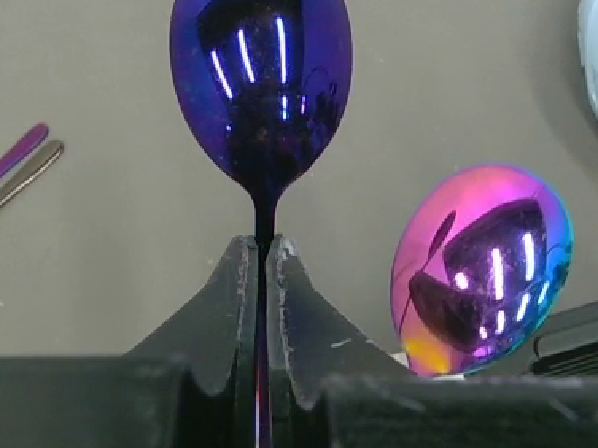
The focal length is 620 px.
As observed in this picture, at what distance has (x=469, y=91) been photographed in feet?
1.24

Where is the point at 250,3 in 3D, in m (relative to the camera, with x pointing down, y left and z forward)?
(-0.044, 0.010, 0.120)

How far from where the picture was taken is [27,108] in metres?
0.38

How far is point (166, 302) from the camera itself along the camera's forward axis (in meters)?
0.32

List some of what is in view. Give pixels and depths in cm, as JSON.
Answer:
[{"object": "blue spoon", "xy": [260, 77], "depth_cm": 12.1}]

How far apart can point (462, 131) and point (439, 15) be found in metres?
0.09

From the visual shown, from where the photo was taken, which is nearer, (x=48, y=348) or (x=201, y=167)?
(x=48, y=348)

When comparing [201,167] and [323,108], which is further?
[201,167]

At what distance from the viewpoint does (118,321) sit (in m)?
0.31

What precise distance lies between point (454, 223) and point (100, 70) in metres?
0.30

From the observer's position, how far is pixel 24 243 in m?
0.33

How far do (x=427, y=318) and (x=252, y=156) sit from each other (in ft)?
0.21

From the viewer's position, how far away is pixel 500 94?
1.239 feet

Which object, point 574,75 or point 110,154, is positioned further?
point 574,75

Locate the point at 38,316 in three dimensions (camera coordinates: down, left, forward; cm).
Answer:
(4.8, 13.4, 31.5)

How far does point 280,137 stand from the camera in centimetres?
12.5

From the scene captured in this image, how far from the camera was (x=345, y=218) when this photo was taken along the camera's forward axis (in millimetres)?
340

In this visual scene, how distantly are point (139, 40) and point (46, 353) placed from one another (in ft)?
0.69
